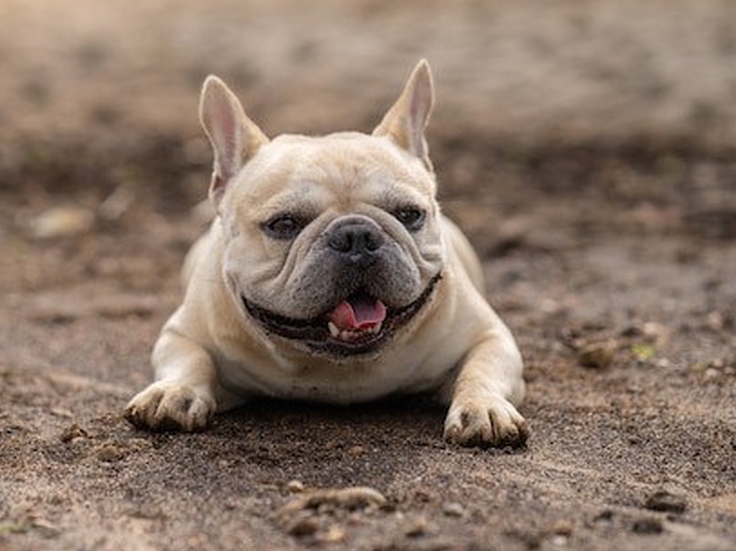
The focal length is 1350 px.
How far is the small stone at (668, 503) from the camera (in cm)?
346.7
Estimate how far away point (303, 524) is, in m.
3.29
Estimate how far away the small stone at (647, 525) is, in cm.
329.7
